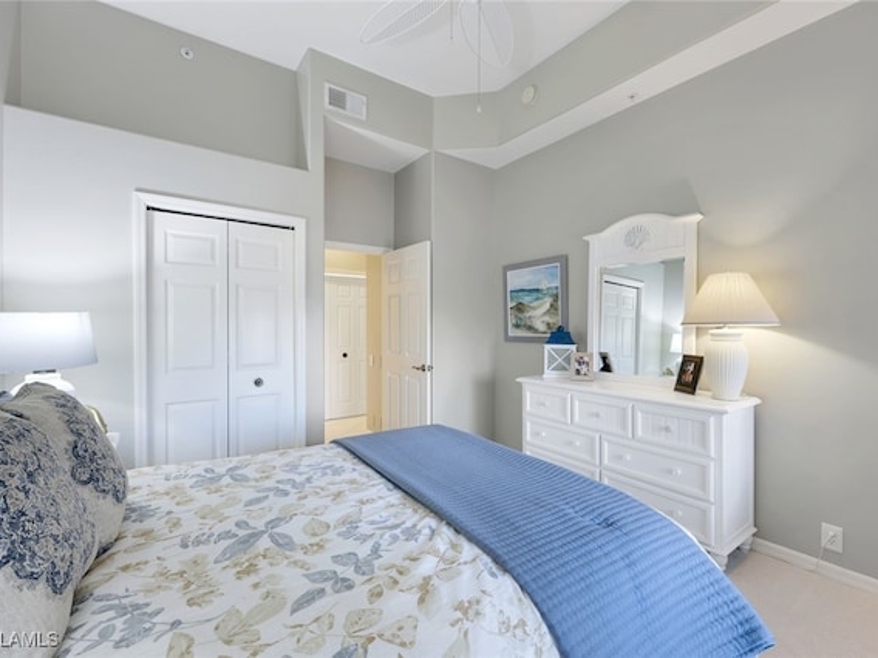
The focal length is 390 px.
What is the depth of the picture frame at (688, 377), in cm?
236.9
